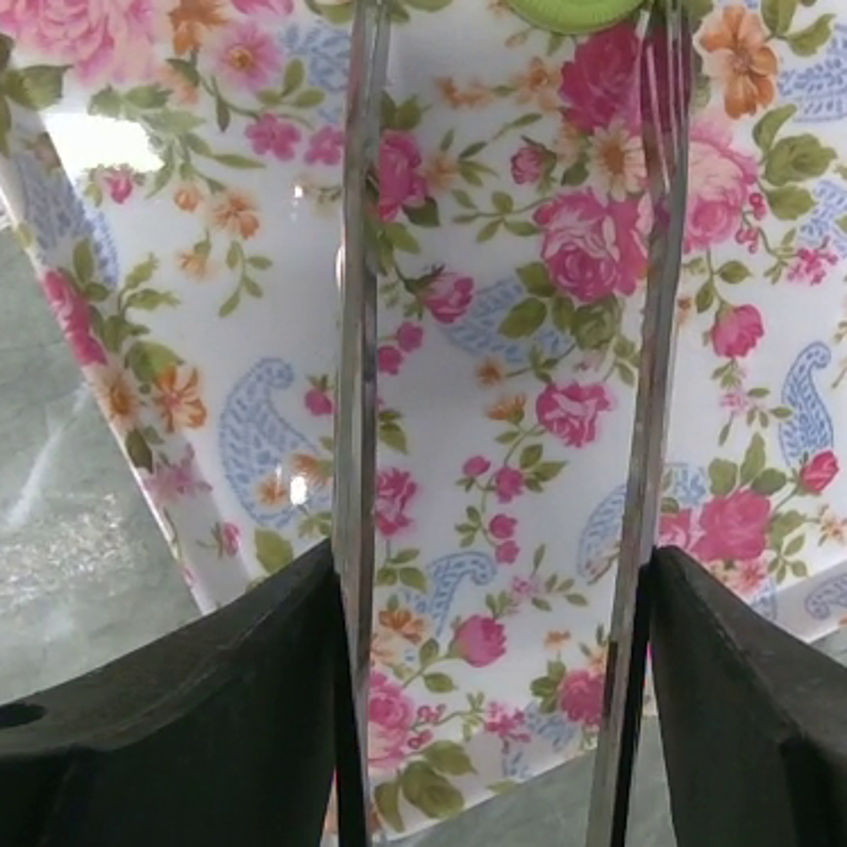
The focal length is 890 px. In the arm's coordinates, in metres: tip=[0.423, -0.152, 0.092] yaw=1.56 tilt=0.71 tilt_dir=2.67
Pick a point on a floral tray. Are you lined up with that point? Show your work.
Floral tray: pixel (141, 57)
Spot straight below the gripper: (410, 454)
Error right in the picture ≈ -0.052 m
Error up in the picture ≈ 0.085 m
Picture right, in the arm's axes = (cos(yaw), sin(yaw)) = (cos(1.56), sin(1.56)) = (0.011, 1.000)
Picture up, in the arm's axes = (-sin(yaw), cos(yaw)) = (-1.000, 0.011)
Move = error right * picture right + error up * picture up = -0.052 * (0.011, 1.000) + 0.085 * (-1.000, 0.011) = (-0.086, -0.051) m
Target = tip + move = (0.423, -0.152) + (-0.086, -0.051) = (0.337, -0.203) m
Distance to move = sqrt((-0.086)^2 + (-0.051)^2) = 0.100 m
Lined up (within 0.02 m)? 0.100 >= 0.02, so no
